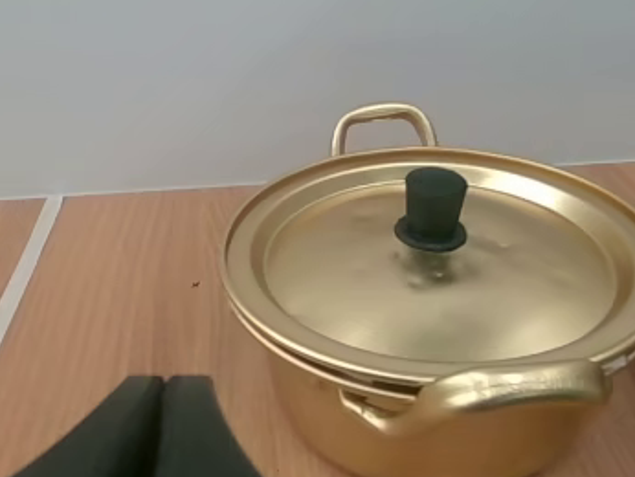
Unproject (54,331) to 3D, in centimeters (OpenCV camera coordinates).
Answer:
(-13.7, 4.9, 36.1)

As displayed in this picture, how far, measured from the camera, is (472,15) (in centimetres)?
44.8

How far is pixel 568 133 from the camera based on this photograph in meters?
0.498

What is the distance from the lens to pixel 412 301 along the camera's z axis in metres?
0.257

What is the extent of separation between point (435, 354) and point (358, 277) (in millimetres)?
46

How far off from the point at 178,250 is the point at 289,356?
0.662 feet

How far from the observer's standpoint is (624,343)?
0.754 feet

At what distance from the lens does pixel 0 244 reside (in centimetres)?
43.4

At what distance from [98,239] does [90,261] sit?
0.083ft

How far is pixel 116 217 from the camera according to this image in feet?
1.516

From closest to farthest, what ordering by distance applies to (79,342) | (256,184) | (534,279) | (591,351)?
(591,351) < (534,279) < (79,342) < (256,184)

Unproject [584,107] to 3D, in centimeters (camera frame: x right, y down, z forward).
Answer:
(17.5, -8.7, 48.8)

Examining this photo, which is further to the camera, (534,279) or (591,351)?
(534,279)

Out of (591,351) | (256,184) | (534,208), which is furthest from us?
(256,184)

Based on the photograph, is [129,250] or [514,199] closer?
[514,199]

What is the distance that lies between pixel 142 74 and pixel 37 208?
119 mm

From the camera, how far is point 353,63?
45.8 centimetres

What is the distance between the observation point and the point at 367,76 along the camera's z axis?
46.3 centimetres

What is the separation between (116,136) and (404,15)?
202 mm

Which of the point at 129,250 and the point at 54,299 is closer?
the point at 54,299

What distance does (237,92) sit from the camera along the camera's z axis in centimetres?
46.2

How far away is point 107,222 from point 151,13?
0.136 meters

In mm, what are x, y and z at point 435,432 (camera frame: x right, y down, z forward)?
(37, 61, 232)
